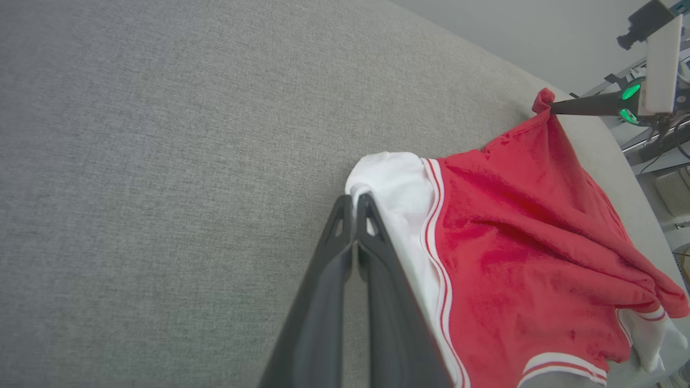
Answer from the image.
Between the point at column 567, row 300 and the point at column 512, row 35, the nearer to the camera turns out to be the point at column 567, row 300.
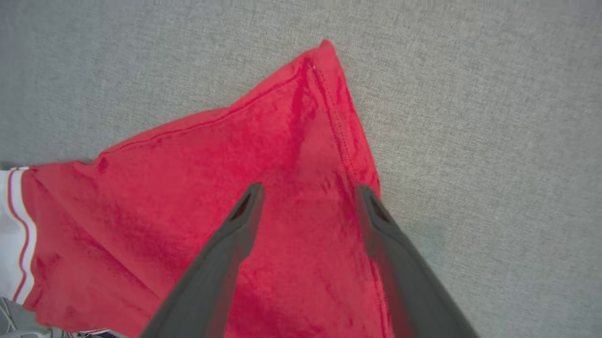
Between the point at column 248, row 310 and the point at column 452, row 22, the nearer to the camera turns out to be the point at column 452, row 22.
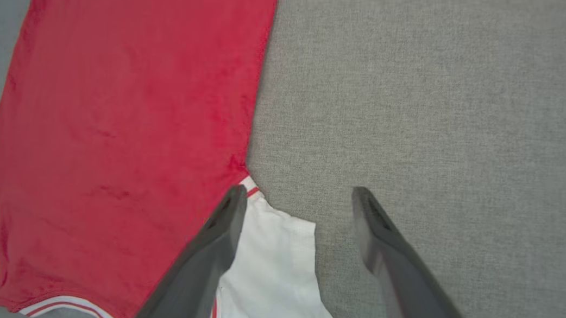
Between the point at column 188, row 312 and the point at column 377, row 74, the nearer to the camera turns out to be the point at column 188, row 312.
